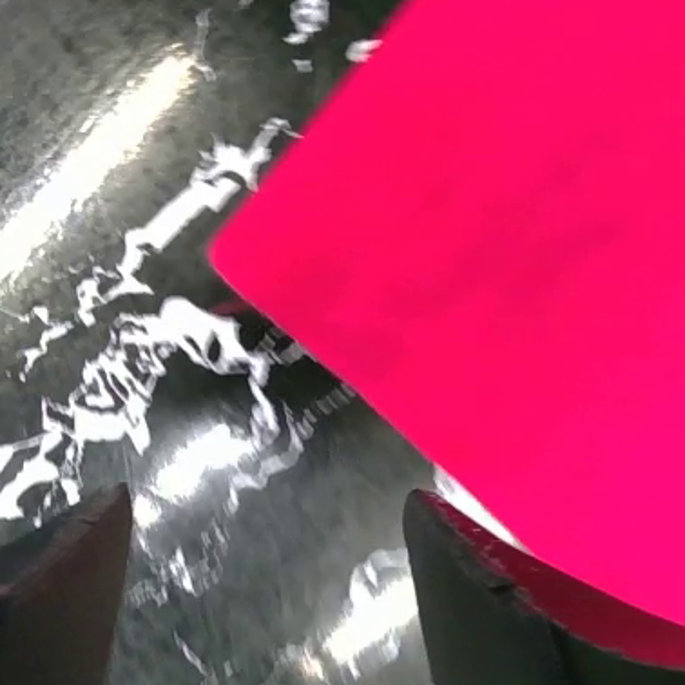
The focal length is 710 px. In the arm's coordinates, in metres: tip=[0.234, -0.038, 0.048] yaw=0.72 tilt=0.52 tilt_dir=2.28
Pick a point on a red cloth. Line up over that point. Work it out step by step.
Red cloth: pixel (557, 229)
Going straight down, the gripper lands at: (268, 446)
Offset right in the picture ≈ 0.066 m
Offset up in the picture ≈ 0.056 m
Picture right, in the arm's axes = (cos(yaw), sin(yaw)) = (cos(0.72), sin(0.72)) = (0.752, 0.659)
Picture up, in the arm's axes = (-sin(yaw), cos(yaw)) = (-0.659, 0.752)
Move = offset right × picture right + offset up × picture up = 0.066 × (0.752, 0.659) + 0.056 × (-0.659, 0.752) = (0.013, 0.086) m
Goal = tip + move = (0.234, -0.038) + (0.013, 0.086) = (0.247, 0.048) m
Length of the move = √(0.013² + 0.086²) = 0.087 m
Lined up before the move (within 0.02 m)? 0.087 ≥ 0.02, so no
